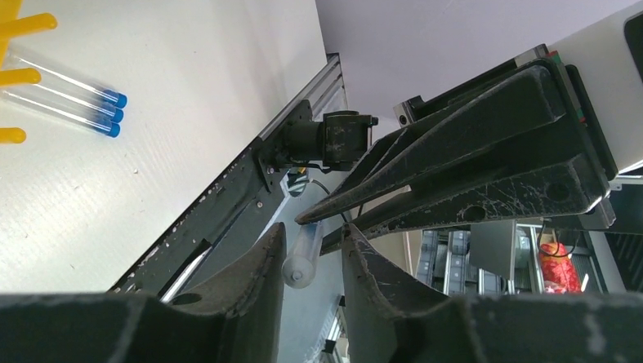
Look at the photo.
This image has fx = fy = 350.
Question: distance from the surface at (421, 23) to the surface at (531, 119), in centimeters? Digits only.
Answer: 64.5

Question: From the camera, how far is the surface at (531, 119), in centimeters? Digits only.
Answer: 13.3

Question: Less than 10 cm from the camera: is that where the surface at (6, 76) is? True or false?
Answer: False.

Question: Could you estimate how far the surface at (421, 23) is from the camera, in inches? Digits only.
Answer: 27.4

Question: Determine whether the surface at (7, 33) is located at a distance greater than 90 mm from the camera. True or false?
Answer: True.

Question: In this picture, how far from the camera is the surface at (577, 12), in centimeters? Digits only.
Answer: 60.6

